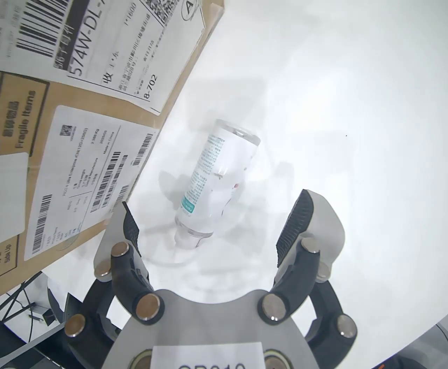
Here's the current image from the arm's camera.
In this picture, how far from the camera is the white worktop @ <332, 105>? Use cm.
about 13.8 centimetres
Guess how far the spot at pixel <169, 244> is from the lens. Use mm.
about 200 millimetres
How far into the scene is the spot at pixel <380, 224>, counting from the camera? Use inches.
about 6.2 inches
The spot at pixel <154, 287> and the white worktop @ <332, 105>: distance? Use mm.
about 285 millimetres
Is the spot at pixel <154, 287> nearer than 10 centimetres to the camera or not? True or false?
false
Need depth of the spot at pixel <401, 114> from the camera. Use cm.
about 13.0 centimetres
